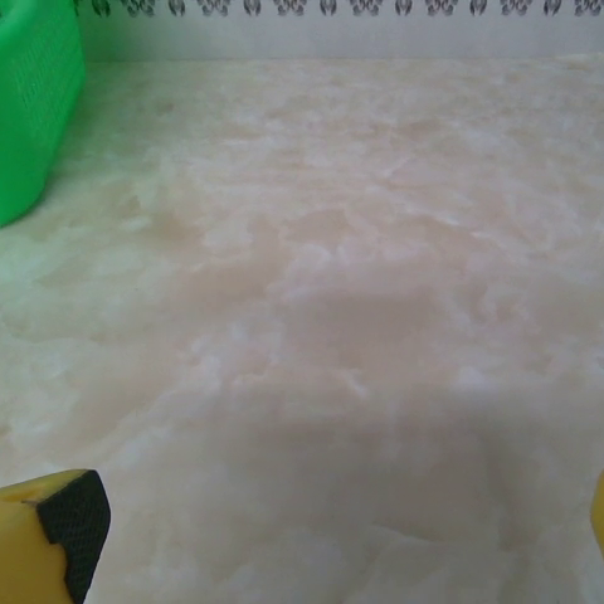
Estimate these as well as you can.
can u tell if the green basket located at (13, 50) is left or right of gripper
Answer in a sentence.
That's left.
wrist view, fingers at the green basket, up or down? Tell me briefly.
Up, in the camera frame.
